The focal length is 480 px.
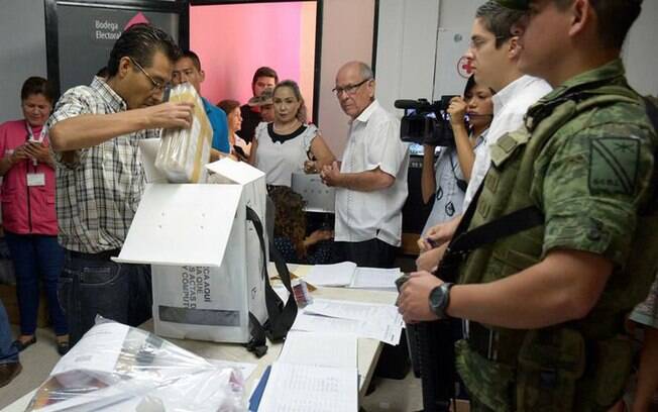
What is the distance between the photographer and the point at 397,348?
2383 mm

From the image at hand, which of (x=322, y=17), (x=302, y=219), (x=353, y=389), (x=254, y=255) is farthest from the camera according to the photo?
(x=322, y=17)

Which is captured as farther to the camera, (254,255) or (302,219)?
(302,219)

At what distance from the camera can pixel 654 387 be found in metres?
1.64

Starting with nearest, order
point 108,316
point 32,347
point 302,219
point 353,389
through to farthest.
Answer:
point 353,389, point 108,316, point 302,219, point 32,347

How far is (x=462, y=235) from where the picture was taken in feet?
2.70

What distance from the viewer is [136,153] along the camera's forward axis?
146 centimetres

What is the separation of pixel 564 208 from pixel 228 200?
2.14 feet

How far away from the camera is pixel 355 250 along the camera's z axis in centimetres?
259

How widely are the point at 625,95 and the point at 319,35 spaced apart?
9.84 ft

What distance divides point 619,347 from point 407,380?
1829mm

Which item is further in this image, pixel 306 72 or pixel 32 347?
pixel 306 72

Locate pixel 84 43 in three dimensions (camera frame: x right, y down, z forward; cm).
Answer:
(-163, -108, 319)

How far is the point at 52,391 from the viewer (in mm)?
806

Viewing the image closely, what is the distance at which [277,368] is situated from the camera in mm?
1036

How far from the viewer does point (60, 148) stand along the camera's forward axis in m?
1.25

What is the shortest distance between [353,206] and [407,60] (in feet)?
4.41

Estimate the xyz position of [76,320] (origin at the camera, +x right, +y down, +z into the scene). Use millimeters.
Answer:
(-741, 336, 1403)

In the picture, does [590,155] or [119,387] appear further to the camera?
[119,387]

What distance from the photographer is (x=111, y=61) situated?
1.49 metres

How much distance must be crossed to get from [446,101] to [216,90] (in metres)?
2.17

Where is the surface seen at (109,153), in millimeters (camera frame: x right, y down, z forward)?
(-643, -152, 1401)

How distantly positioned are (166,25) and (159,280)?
2.88 m
